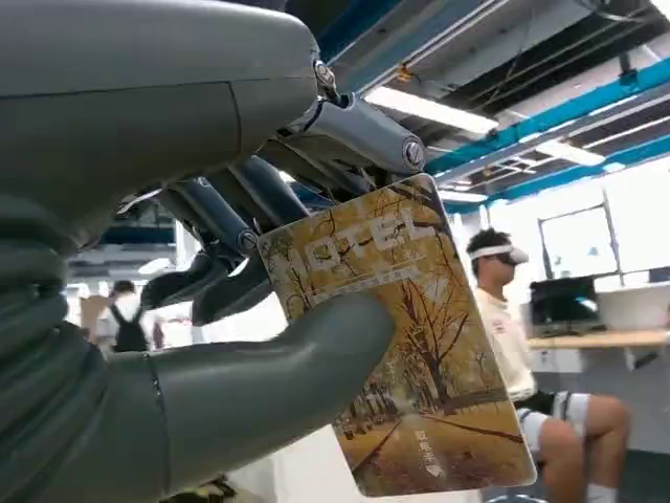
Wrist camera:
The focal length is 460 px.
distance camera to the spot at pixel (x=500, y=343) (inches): 71.1
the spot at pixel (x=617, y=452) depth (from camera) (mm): 1777
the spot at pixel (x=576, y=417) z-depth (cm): 181.6
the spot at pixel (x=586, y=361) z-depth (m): 2.410
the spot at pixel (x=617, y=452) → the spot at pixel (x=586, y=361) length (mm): 710
